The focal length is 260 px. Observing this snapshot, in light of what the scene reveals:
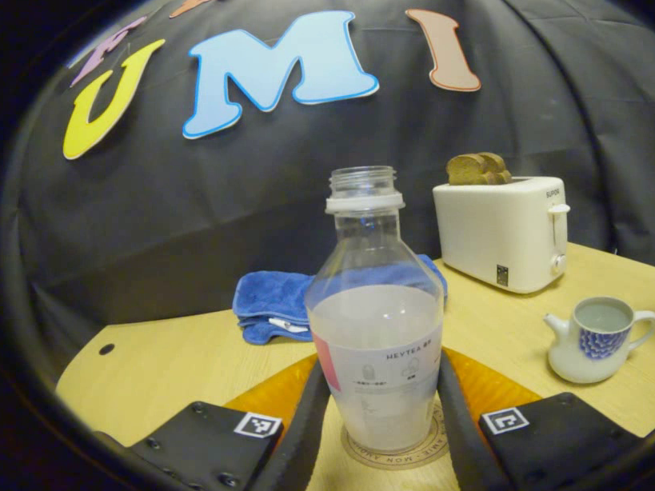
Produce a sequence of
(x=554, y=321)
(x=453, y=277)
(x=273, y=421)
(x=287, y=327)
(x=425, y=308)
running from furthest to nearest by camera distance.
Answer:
(x=453, y=277) > (x=287, y=327) > (x=554, y=321) > (x=425, y=308) > (x=273, y=421)

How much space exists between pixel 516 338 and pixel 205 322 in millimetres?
531

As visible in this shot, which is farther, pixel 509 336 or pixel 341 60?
pixel 341 60

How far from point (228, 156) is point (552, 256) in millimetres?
574

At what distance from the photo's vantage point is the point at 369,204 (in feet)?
0.319

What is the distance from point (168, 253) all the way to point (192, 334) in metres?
0.193

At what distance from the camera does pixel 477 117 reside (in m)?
0.368

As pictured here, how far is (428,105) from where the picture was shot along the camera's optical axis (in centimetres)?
39.5

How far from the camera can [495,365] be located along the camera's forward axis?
0.631ft

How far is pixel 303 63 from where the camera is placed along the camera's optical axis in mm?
392

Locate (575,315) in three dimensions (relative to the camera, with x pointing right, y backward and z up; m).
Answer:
(0.210, -0.135, -0.073)

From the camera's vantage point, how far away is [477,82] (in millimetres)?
353

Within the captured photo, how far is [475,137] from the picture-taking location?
1.248ft

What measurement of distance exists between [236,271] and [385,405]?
0.436 m

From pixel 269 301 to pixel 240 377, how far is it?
0.149m

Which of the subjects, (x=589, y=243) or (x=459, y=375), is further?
(x=589, y=243)

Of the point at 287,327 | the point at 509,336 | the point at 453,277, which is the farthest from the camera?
the point at 453,277

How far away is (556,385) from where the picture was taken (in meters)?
0.127

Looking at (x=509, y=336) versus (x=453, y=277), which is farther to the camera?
(x=453, y=277)

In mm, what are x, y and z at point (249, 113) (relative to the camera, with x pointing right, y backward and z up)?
(-164, -418, 284)

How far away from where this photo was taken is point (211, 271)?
18.96 inches

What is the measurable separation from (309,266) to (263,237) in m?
0.107

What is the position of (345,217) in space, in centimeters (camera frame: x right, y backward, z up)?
(0.7, -10.2, 1.3)
